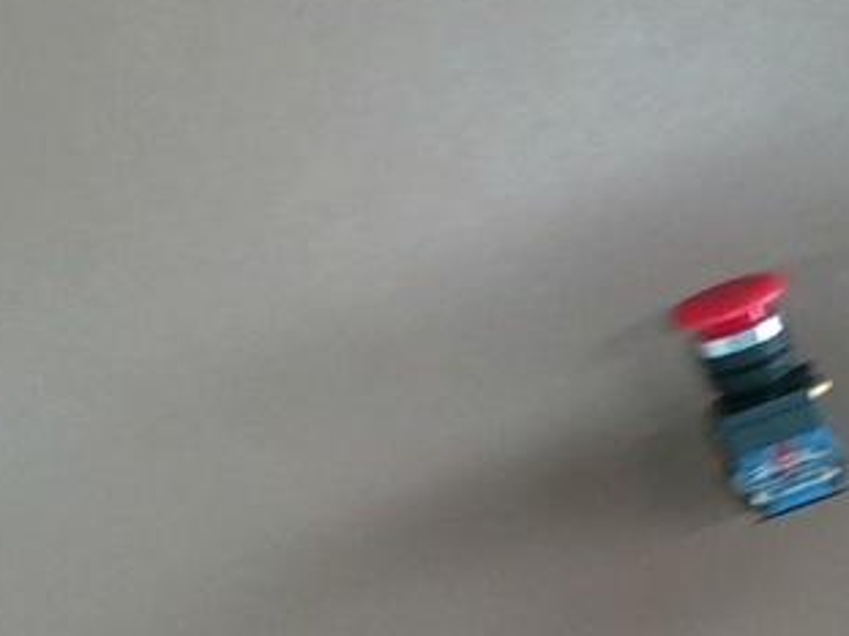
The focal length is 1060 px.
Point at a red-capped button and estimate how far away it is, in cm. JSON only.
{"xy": [743, 301], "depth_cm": 34.3}
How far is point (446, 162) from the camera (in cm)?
36.7
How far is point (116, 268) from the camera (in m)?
0.38
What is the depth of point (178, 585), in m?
0.41
